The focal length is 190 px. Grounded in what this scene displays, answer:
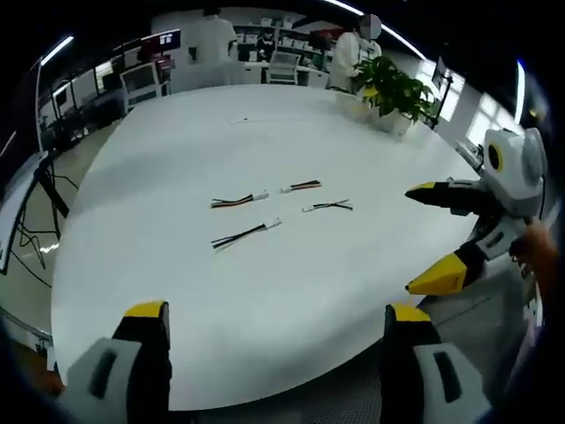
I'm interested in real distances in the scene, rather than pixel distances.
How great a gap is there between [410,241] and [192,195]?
0.394 metres

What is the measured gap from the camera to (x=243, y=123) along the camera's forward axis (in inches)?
18.76

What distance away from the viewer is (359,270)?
0.236 m

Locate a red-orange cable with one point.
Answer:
[301,185]

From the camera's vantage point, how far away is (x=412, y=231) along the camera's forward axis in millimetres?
297

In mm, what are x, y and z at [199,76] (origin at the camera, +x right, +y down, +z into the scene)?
(-469, -813, 745)

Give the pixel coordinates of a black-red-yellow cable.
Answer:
(239, 200)

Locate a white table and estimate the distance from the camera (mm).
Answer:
[177,292], 185 mm

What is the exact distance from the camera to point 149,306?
78 mm

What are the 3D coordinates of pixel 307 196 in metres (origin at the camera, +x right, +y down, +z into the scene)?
(0.045, -0.039, 0.313)

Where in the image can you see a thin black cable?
(327, 206)

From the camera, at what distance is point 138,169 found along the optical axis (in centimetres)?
31.1

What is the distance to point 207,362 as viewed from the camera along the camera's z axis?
141mm

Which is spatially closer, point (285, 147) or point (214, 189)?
point (214, 189)

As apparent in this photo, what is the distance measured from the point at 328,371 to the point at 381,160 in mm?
509

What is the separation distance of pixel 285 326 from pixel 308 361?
0.165 ft

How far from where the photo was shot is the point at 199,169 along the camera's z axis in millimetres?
325

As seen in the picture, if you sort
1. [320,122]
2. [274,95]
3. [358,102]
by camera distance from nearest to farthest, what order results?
[320,122], [358,102], [274,95]

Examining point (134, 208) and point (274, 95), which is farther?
point (274, 95)

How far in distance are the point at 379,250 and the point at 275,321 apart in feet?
0.619

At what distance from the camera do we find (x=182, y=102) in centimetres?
61.8

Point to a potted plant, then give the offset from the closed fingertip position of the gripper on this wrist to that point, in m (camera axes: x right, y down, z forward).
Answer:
(387,88), offset (0.408, -0.547, 0.363)

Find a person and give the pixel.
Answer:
(353, 57)
